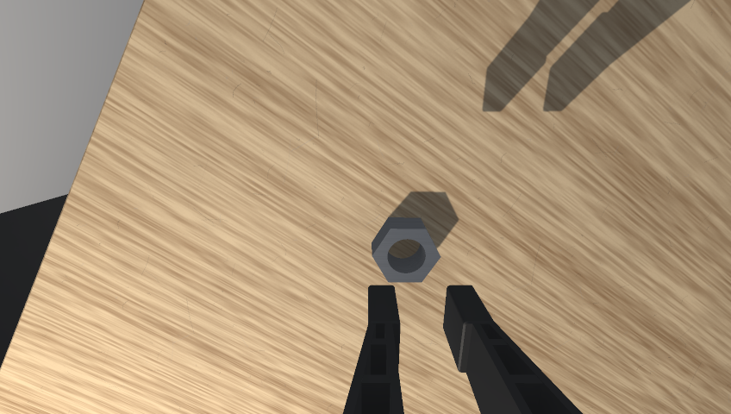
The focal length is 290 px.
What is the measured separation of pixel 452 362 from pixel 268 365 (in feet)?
0.418

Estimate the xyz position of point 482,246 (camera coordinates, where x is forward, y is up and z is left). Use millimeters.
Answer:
(174, -23, -69)

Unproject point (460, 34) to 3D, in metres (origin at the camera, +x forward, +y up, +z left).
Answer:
(0.139, 0.082, -0.045)

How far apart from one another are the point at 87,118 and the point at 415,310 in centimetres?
75.6

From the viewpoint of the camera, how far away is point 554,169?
15.9 cm

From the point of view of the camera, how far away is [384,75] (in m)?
0.144

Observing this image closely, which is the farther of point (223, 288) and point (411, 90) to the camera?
point (223, 288)

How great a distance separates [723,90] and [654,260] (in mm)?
95

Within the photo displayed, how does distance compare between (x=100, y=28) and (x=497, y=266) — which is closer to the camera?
(x=497, y=266)

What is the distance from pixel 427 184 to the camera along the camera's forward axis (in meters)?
0.162

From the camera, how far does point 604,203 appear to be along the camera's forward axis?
16.5 centimetres

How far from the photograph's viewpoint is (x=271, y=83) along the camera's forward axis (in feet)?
0.478

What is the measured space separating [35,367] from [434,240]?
28.7cm

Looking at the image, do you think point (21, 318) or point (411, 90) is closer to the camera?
point (411, 90)

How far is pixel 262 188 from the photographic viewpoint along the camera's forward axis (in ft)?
0.534

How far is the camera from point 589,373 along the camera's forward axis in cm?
20.5

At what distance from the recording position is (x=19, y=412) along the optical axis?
0.715 feet
